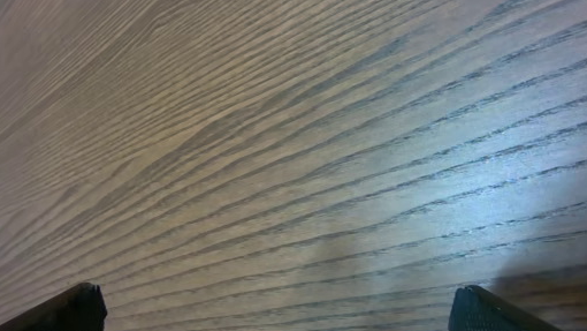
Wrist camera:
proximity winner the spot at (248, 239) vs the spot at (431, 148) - the spot at (431, 148)
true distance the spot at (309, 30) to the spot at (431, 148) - 8 cm
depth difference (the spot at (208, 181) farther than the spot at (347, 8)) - 4 cm
